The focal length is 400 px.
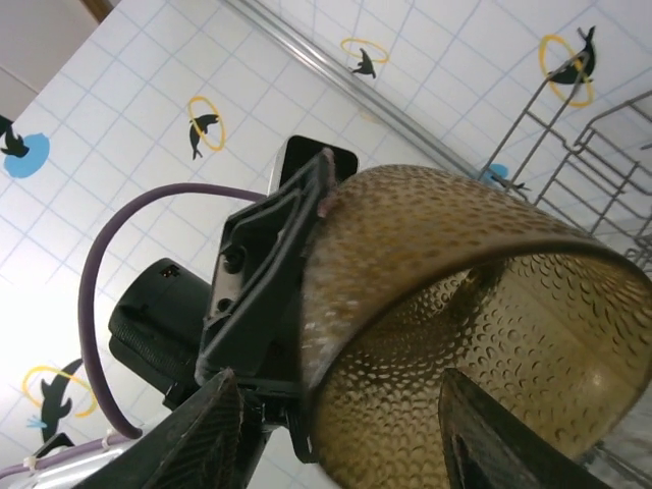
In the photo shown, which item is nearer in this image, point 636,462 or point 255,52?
point 636,462

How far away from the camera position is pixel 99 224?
0.744 meters

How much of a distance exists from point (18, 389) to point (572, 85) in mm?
1000

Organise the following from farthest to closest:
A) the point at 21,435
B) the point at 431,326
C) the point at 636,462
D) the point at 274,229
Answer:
the point at 21,435, the point at 636,462, the point at 274,229, the point at 431,326

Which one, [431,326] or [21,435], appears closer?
[431,326]

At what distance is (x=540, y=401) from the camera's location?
111 mm

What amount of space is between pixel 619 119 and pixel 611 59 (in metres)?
0.088

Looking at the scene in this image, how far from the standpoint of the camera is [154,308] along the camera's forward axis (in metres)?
0.222

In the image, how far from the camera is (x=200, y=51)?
77.9cm

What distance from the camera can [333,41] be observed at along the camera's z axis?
0.721 metres

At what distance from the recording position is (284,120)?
31.06 inches

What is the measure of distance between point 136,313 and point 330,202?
0.163 meters

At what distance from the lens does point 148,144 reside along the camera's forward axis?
76.1 cm

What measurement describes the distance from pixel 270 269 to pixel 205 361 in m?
0.043

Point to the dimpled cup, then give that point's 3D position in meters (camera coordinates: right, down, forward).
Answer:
(479,307), at (0.048, 0.020, 0.128)

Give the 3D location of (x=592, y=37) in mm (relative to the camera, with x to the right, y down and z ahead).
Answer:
(277, -219, 416)

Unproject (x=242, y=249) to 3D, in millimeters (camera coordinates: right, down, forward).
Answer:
(-34, 2, 157)

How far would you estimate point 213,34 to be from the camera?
30.84 inches
